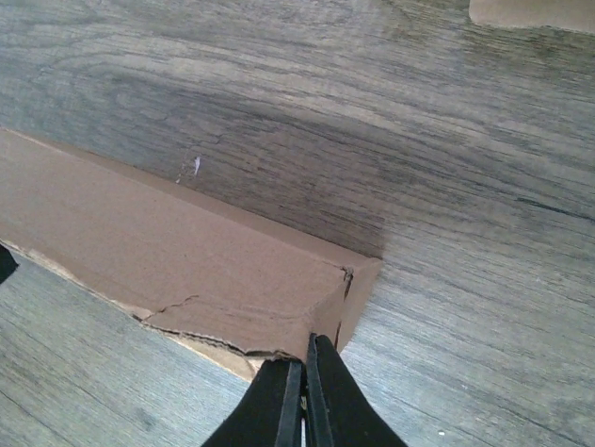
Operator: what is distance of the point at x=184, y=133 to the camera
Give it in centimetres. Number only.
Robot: 24.5
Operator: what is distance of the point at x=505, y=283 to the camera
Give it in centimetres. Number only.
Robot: 18.7
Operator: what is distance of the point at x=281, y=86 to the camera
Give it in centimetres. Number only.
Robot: 22.7
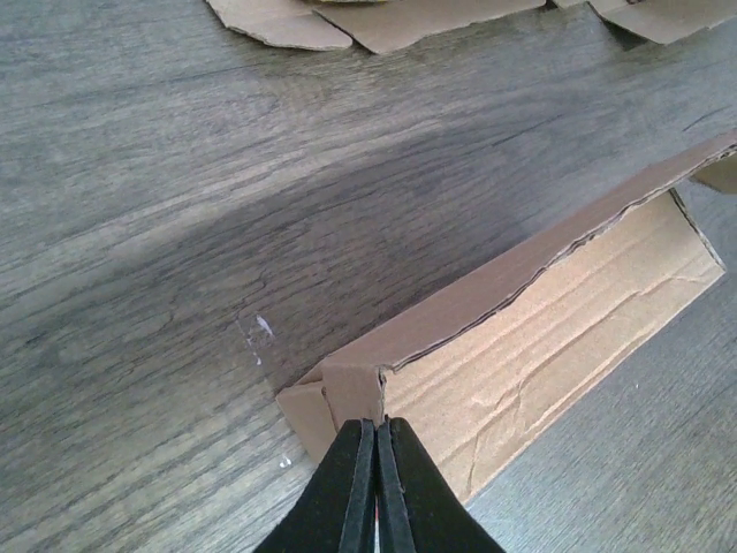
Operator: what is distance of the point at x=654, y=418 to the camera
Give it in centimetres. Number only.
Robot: 27.6
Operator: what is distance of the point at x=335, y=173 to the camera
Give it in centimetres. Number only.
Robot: 25.6
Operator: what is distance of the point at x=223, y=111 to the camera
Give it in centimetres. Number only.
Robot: 24.5
